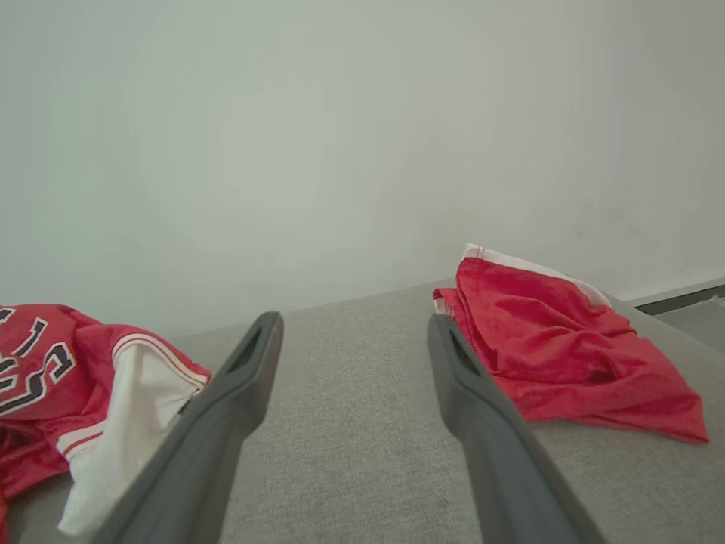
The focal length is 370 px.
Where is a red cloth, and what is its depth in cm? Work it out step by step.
Location: (557, 355)
Endpoints: (463, 256), (639, 429)
Span in the image = sqrt((639 - 463)^2 + (429 - 256)^2) = 247 px
Real span: about 17.9 cm
Distance = focal length * real span / span in the image = 370 * 17.9 / 247 = 26.8 cm
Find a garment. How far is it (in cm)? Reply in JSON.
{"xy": [7, 378], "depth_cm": 23.7}
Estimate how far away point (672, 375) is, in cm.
22.6
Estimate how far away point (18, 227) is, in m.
0.621
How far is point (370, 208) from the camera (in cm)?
69.0
